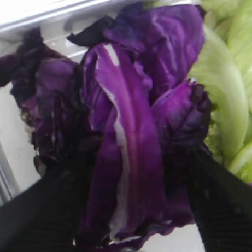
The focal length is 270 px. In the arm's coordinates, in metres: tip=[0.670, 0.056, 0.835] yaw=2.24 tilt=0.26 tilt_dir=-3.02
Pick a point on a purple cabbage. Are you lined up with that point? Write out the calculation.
Purple cabbage: at (135, 99)
Going straight down, the gripper lands at: (137, 167)
Gap right in the picture ≈ 0.000 m
Gap up in the picture ≈ 0.031 m
Picture right, in the arm's axes = (cos(yaw), sin(yaw)) = (cos(2.24), sin(2.24)) = (-0.620, 0.784)
Picture up, in the arm's axes = (-sin(yaw), cos(yaw)) = (-0.784, -0.620)
Move = gap right × picture right + gap up × picture up = 0.000 × (-0.620, 0.784) + 0.031 × (-0.784, -0.620) = (-0.024, -0.019) m
New position = tip + move = (0.670, 0.056) + (-0.024, -0.019) = (0.646, 0.037) m
Distance to move = √((-0.024)² + (-0.019)²) = 0.031 m
Lined up (within 0.02 m)? 0.031 ≥ 0.02, so no
